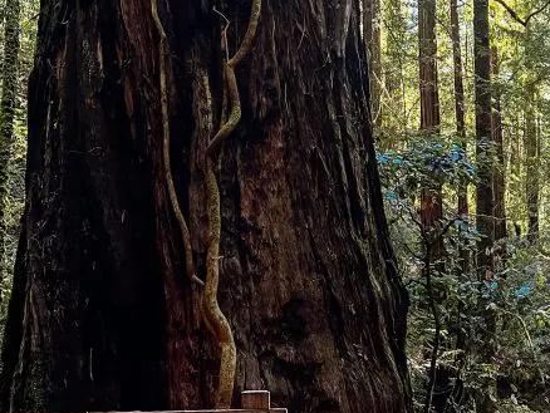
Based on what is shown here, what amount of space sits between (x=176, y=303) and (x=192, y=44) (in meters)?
1.92

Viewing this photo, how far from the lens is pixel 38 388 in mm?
5643

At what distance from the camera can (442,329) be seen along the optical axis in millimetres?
10036

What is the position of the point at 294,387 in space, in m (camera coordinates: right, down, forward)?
(0.14, 1.30, 5.91)

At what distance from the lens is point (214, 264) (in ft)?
18.7

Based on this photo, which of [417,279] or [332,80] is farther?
[417,279]

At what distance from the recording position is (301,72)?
665 centimetres

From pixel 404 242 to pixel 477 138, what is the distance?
161 centimetres

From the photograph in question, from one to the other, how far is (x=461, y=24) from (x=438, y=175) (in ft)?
57.9

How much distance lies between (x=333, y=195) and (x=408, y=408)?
182 centimetres

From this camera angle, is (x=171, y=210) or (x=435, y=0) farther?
(x=435, y=0)

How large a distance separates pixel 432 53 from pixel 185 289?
1263 centimetres

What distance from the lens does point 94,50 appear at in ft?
20.4

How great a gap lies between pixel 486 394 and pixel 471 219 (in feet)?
7.46

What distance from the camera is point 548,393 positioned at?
17.8 m

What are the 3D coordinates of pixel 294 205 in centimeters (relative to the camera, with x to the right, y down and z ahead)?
(15, 0, 632)

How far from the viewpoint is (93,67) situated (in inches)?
243

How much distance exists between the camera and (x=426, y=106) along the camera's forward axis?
700 inches

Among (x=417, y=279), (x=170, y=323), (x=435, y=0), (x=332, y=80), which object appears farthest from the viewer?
(x=435, y=0)

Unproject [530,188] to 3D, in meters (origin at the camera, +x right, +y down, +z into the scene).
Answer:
(7.03, -0.45, 23.14)

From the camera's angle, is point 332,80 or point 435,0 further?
point 435,0

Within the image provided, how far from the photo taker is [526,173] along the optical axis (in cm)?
2484

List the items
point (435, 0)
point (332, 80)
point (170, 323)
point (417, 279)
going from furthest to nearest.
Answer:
point (435, 0)
point (417, 279)
point (332, 80)
point (170, 323)
